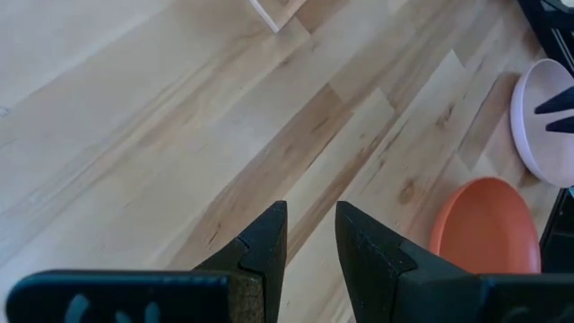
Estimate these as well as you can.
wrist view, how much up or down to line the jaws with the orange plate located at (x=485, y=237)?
162mm down
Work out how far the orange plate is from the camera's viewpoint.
roughly 374mm
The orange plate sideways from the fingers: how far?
245mm to the right
